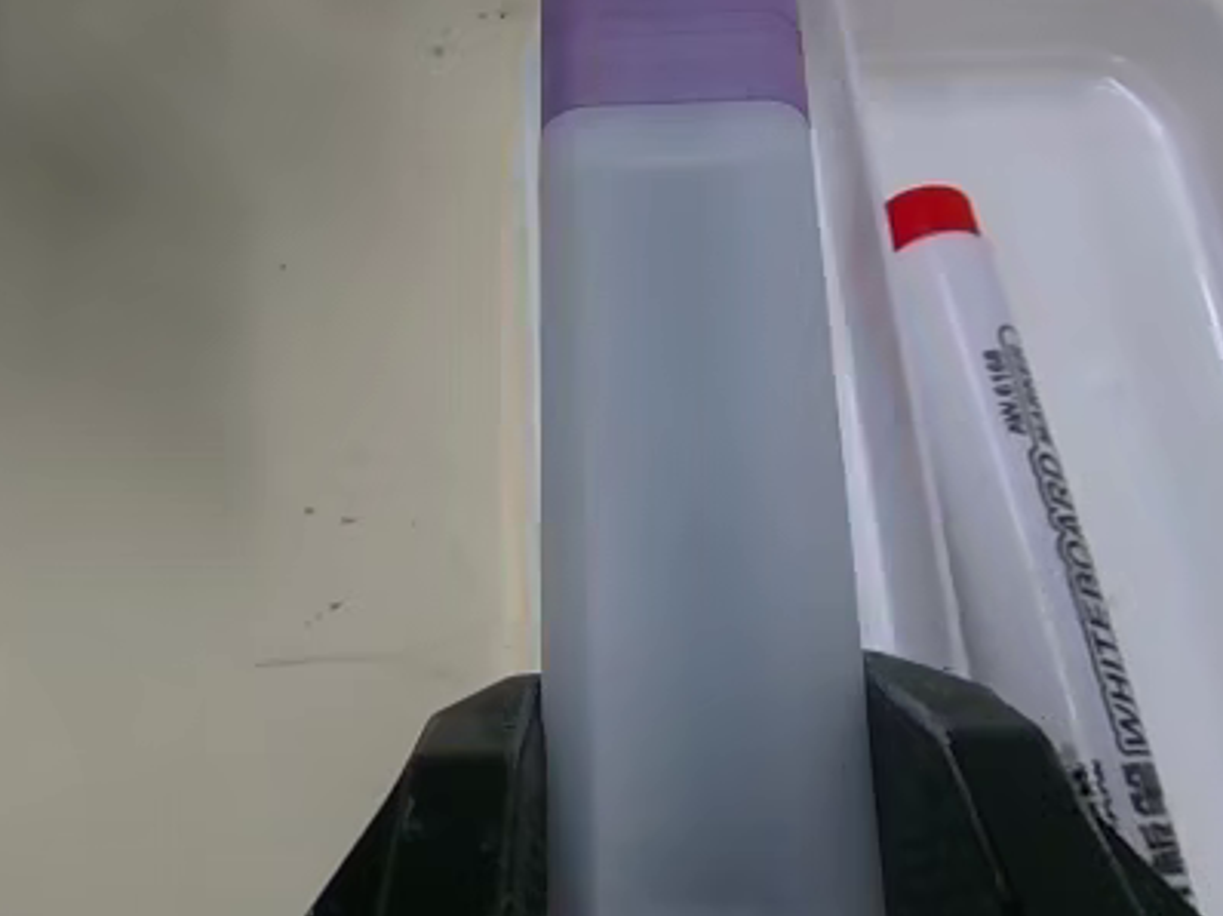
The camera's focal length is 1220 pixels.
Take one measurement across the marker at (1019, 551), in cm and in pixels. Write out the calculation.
Physical size ~ 1.6 cm
Endpoints: (954, 572), (1083, 532)
Size in the image = sqrt((1083 - 954)**2 + (572 - 532)**2) = 135 px
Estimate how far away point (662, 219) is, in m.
0.103
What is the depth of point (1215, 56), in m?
0.162
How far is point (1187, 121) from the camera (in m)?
0.164
